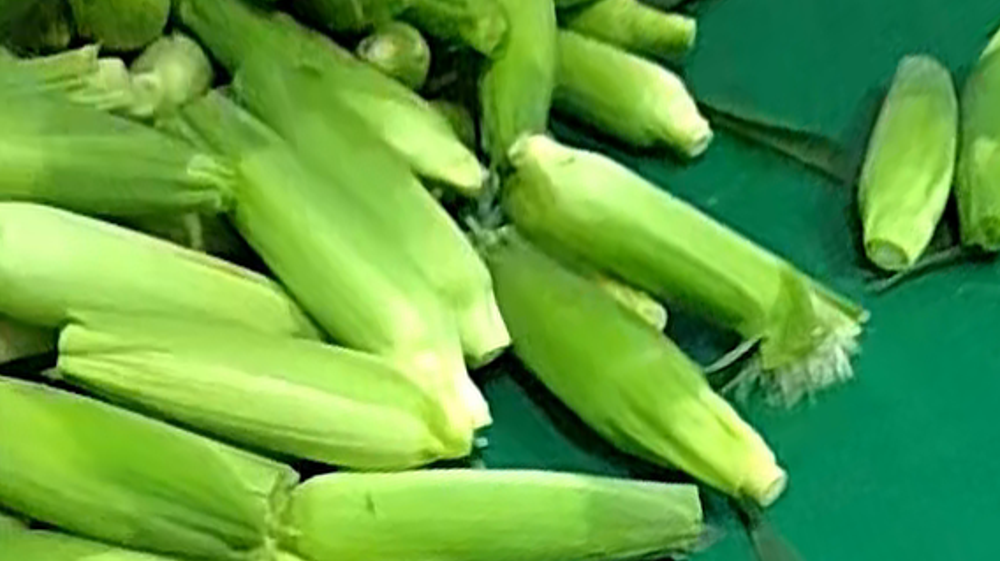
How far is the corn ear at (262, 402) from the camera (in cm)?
62.3
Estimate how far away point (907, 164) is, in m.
0.840
